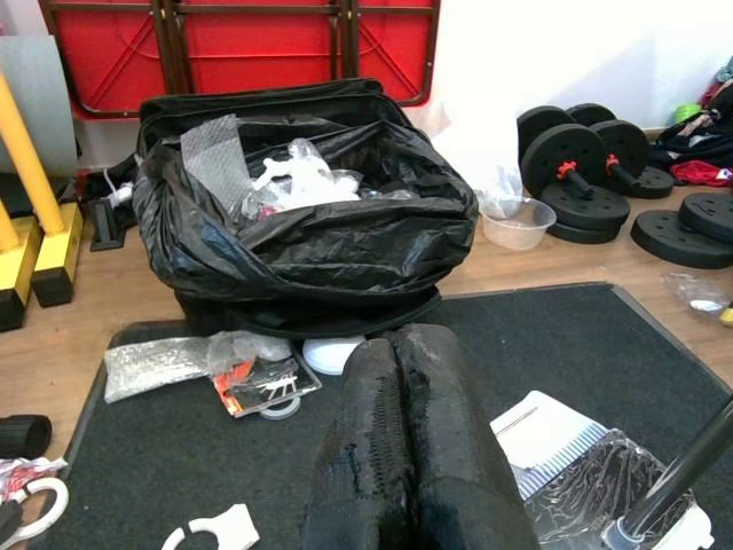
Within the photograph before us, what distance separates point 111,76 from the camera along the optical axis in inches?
39.64

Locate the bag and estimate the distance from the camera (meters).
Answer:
(246,371), 0.678 meters

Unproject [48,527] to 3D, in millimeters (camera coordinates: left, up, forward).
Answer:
(357, -278, 503)

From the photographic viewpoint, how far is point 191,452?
584mm

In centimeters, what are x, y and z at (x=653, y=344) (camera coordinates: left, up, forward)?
(-48.1, -12.1, 79.1)

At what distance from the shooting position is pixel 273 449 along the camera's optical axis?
1.934ft

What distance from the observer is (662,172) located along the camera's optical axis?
1358 millimetres

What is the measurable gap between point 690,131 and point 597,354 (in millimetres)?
1138

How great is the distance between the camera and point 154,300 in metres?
0.850

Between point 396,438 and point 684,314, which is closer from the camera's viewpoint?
point 396,438

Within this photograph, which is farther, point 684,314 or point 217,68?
point 217,68

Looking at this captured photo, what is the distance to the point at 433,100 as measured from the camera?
4.200 ft

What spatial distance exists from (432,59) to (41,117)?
874 mm

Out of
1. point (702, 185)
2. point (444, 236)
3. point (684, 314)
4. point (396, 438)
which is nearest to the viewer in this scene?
point (396, 438)

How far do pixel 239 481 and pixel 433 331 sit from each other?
548 mm

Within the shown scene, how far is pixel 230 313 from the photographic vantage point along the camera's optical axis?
66.2cm

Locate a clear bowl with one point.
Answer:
(515, 224)

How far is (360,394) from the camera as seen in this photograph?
7.1 cm

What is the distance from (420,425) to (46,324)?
92.3 cm
